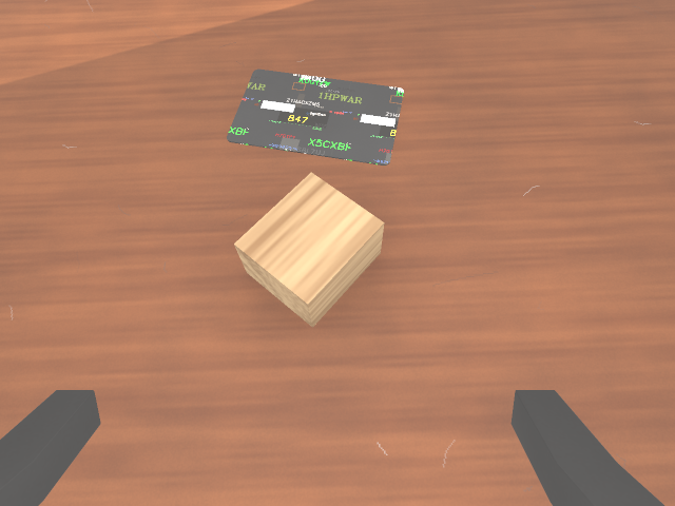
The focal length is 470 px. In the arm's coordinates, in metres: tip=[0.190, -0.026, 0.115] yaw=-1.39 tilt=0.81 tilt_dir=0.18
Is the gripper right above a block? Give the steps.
Block: at (311, 248)
Going straight down, the gripper lands at: (321, 444)
Gap right in the image ~ -0.004 m
Gap up in the image ~ 0.069 m
Image right, in the arm's axes = (cos(yaw), sin(yaw)) = (cos(-1.39), sin(-1.39)) = (0.180, -0.984)
Image up, in the arm's axes = (-sin(yaw), cos(yaw)) = (0.984, 0.180)
Move = gap right * image right + gap up * image up = -0.004 * (0.180, -0.984) + 0.069 * (0.984, 0.180) = (0.067, 0.016) m
Target = tip + move = (0.190, -0.026) + (0.067, 0.016) = (0.257, -0.010) m
Length of the move = sqrt(0.067**2 + 0.016**2) = 0.069 m
Lined up (within 0.02 m)? 0.069 >= 0.02, so no
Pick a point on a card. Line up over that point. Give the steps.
Card: at (319, 116)
Going straight down, the gripper lands at: (321, 444)
Gap right in the image ~ -0.004 m
Gap up in the image ~ 0.162 m
Image right, in the arm's axes = (cos(yaw), sin(yaw)) = (cos(-1.39), sin(-1.39)) = (0.180, -0.984)
Image up, in the arm's axes = (-sin(yaw), cos(yaw)) = (0.984, 0.180)
Move = gap right * image right + gap up * image up = -0.004 * (0.180, -0.984) + 0.162 * (0.984, 0.180) = (0.159, 0.033) m
Target = tip + move = (0.190, -0.026) + (0.159, 0.033) = (0.349, 0.007) m
Length of the move = sqrt(0.159**2 + 0.033**2) = 0.162 m
Lined up before the move (within 0.02 m)? 0.162 >= 0.02, so no
